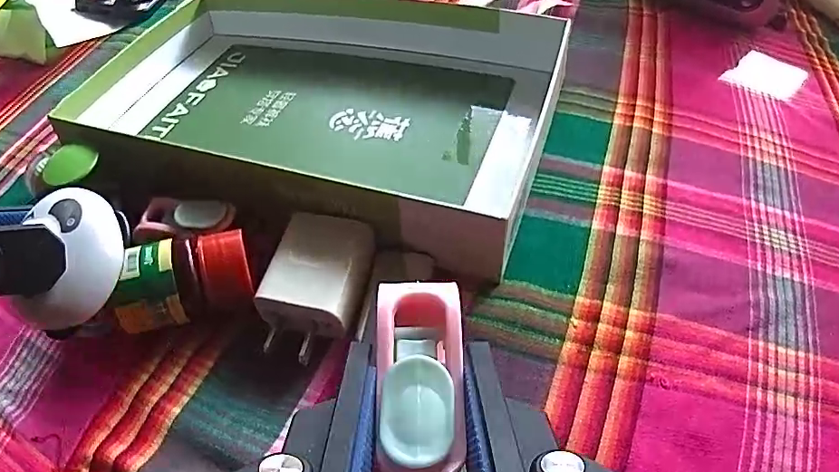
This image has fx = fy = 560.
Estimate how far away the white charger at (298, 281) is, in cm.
19.8
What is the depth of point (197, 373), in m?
0.185
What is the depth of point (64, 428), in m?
0.168
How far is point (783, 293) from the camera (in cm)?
18.8
